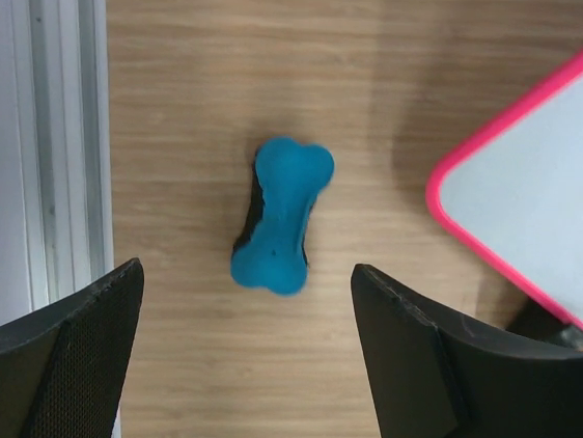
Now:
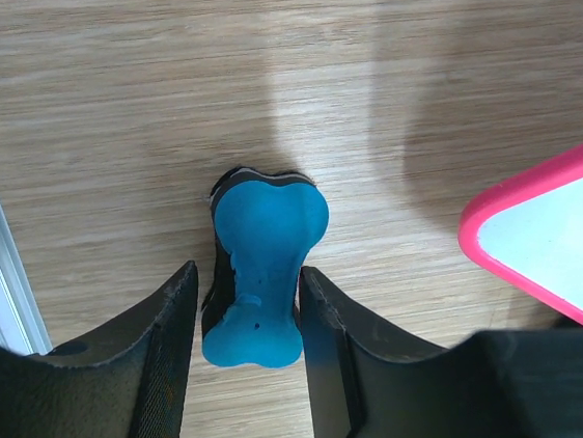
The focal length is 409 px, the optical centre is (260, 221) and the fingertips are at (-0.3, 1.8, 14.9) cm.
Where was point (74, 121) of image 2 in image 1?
[171, 94]
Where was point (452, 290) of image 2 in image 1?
[430, 266]
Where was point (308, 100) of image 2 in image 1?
[327, 100]
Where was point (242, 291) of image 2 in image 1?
[267, 219]
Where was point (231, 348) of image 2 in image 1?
[253, 270]
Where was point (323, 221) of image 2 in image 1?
[329, 172]
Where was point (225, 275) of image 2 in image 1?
[258, 203]
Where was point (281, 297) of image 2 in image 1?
[295, 230]
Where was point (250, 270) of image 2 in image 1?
[275, 204]
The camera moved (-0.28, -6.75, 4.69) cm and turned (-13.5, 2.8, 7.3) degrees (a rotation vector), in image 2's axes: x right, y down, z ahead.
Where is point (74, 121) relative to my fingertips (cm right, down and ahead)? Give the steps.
Match in image 1: (171, 94)
Lens distortion: small
Corrected for the turn = (171, 94) rotated by (13.5, -2.8, -7.3) degrees = (115, -9)
Disparity in y = -9 - 121 = -130 px
Pixels from centre = -9 - 221 = -230 px
Depth = (focal length × move down - pixels from centre × move ahead) / disparity = (409 × (-6.75) - (-230) × 4.69) / (-130) = (-2760.75 - (-1078.7)) / (-130) = -1682.05 / (-130) = 12.9 cm
Right of the camera = (x - centre x) × depth / focal length = (74 - 260) × 12.9 / 409 = -5.9 cm
Down from the camera = (y - centre y) × depth / focal length = (121 - 221) × 12.9 / 409 = -3.2 cm
From the fingertips = (right, down, depth) - fingertips = (-5.9, -3.2, 12.9) - (-0.3, 1.8, 14.9) = (-5.6, -5.0, -2.0) cm
If I closed now, would that point be between the fingertips? no
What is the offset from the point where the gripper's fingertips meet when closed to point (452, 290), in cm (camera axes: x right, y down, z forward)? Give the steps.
Match in image 1: (430, 266)
Lens distortion: small
Corrected for the turn = (430, 266) rotated by (13.5, -2.8, -7.3) degrees = (406, 149)
Disparity in y = 149 - 290 = -141 px
Pixels from centre = 149 - 221 = -72 px
Depth = (focal length × move down - pixels from centre × move ahead) / disparity = (409 × (-6.75) - (-72) × 4.69) / (-141) = (-2760.75 - (-337.68)) / (-141) = -2423.07 / (-141) = 17.2 cm
Right of the camera = (x - centre x) × depth / focal length = (452 - 260) × 17.2 / 409 = 8.1 cm
Down from the camera = (y - centre y) × depth / focal length = (290 - 221) × 17.2 / 409 = 2.9 cm
From the fingertips = (right, down, depth) - fingertips = (8.1, 2.9, 17.2) - (-0.3, 1.8, 14.9) = (8.4, 1.1, 2.3) cm
If I closed now, would that point be between the fingertips? no
